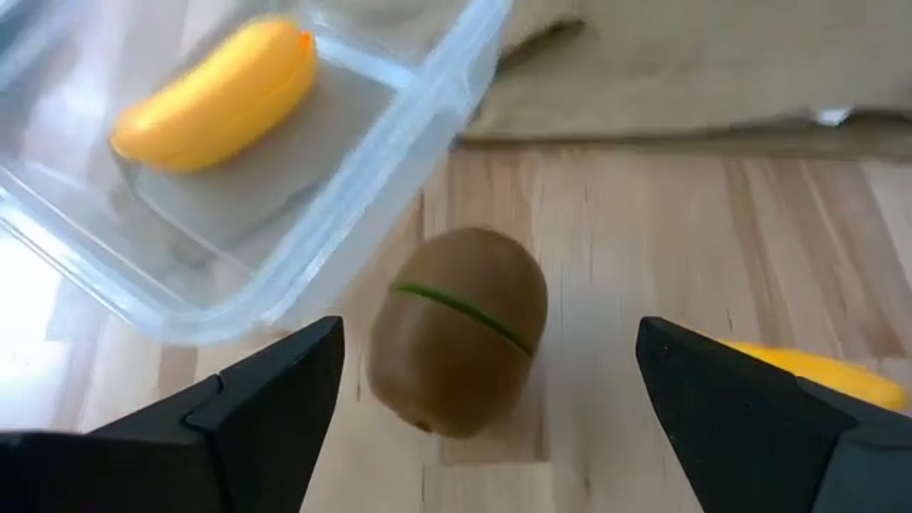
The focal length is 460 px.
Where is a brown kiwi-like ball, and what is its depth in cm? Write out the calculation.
Position in the image: (459, 328)
Edges: (420, 427), (498, 233)
Apparent size = sqrt((498 - 420)**2 + (427 - 233)**2) = 209 px
Physical size ~ 6.3 cm
Distance from the camera = focal length * physical size / apparent size = 460 * 6.3 / 209 = 13.9 cm
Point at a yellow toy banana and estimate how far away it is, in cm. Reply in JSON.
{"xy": [214, 89], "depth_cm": 18.6}
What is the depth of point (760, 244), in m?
0.174
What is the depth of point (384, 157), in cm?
12.3
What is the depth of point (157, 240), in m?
0.203
